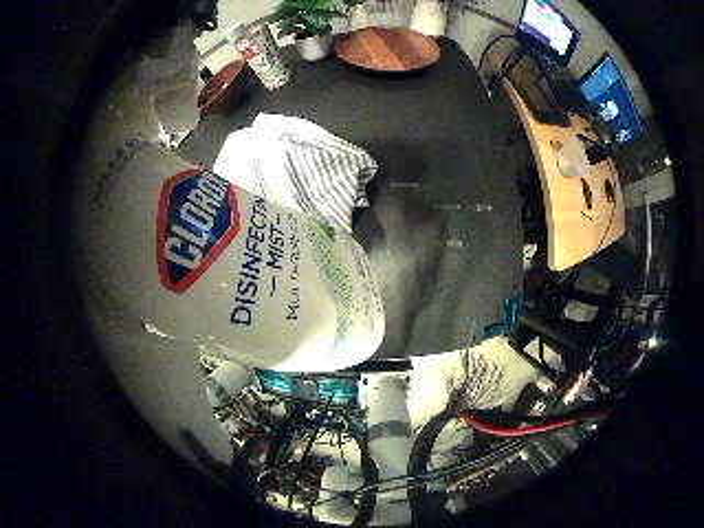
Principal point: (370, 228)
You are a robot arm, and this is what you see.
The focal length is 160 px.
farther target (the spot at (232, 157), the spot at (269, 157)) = the spot at (232, 157)
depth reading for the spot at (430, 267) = 27 cm
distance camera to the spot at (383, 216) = 28 cm
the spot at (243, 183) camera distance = 24 cm
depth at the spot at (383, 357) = 25 cm
